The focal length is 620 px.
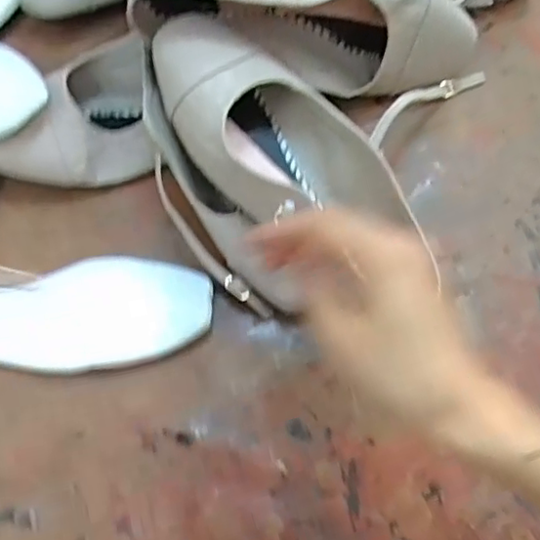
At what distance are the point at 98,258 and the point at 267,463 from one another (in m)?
0.184

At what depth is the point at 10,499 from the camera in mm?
397

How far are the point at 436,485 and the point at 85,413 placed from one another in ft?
0.759

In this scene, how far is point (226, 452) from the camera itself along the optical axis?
40.3 cm

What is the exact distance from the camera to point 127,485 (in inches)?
15.69

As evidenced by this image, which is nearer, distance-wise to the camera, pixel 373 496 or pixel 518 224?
pixel 373 496

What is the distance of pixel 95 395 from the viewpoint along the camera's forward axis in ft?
1.358

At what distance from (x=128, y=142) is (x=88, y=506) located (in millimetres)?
254

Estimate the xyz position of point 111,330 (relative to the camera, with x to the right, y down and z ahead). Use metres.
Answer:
(-0.108, 0.041, 0.425)

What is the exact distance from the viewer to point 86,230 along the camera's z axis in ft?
1.534

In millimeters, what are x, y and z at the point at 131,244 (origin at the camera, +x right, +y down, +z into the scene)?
(-102, -19, 458)

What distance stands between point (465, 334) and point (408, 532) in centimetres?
13.4

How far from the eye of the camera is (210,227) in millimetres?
426

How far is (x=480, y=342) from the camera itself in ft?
1.387

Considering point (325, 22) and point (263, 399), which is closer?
point (263, 399)

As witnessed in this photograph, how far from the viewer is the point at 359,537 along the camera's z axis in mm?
383

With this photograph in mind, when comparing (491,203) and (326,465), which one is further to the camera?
(491,203)

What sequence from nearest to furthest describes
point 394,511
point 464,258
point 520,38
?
point 394,511
point 464,258
point 520,38

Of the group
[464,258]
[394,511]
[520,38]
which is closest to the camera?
[394,511]

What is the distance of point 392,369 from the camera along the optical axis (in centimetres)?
26.5

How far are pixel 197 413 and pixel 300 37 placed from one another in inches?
11.17

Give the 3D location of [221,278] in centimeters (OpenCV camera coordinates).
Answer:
(-3.4, 0.6, 42.8)

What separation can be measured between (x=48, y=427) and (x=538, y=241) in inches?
14.34
